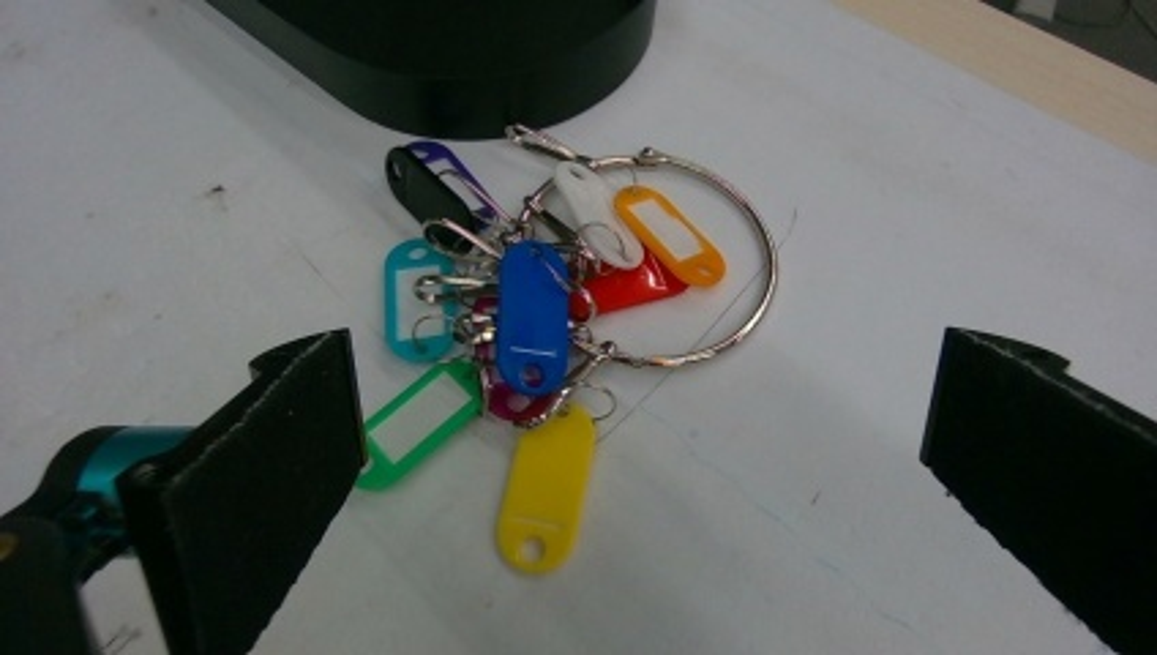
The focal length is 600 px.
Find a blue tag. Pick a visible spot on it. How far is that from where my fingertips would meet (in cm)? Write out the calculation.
Where the fingertips would meet: at (624, 361), depth ≈ 11.2 cm
Blue tag: at (533, 345), depth ≈ 16.8 cm
Ahead = object depth - fingertip depth = 16.8 - 11.2 = 5.6 cm
Right of the fingertips ≈ -2.1 cm
Down from the fingertips ≈ -0.1 cm
Distance = sqrt(ahead^2 + right^2 + down^2) = sqrt(5.6^2 + (-2.1)^2 + (-0.1)^2) = 6.0 cm
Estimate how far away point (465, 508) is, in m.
0.167
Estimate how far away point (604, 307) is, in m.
0.191
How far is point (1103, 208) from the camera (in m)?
0.216
